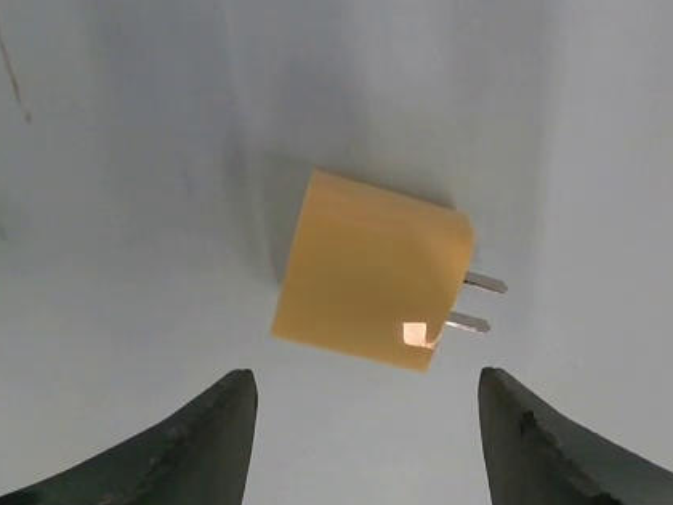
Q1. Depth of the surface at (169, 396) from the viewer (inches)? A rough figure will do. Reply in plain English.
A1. The camera sees the surface at (169, 396) at a depth of 8 in.

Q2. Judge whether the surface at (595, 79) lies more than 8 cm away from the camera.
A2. yes

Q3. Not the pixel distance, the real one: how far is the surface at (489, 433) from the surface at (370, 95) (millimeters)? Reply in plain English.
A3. Between the surface at (489, 433) and the surface at (370, 95), the distance is 87 mm.

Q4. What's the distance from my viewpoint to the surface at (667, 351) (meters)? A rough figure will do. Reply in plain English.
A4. The distance between the lens and the surface at (667, 351) is 0.18 m.

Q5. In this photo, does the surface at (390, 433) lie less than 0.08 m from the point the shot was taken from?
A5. no

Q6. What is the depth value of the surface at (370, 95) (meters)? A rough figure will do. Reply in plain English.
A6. The camera sees the surface at (370, 95) at a depth of 0.16 m.

